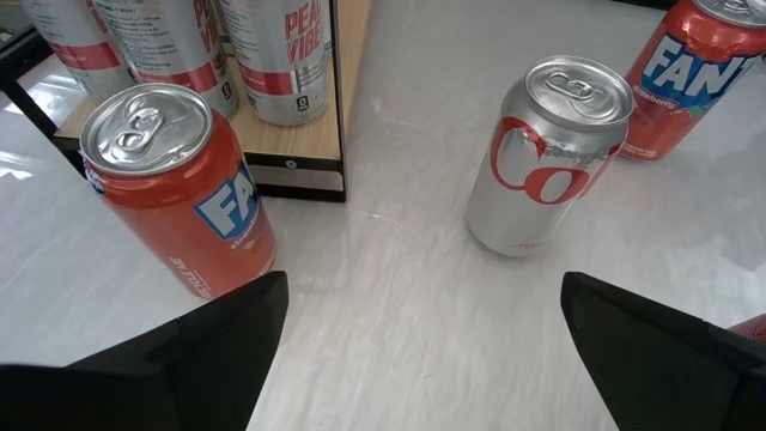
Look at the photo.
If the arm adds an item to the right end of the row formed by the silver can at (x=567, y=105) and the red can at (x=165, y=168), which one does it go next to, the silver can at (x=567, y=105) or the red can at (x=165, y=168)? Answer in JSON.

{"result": "the silver can"}

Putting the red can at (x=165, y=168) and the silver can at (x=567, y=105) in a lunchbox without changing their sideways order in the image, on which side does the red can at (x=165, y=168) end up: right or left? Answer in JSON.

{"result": "left"}

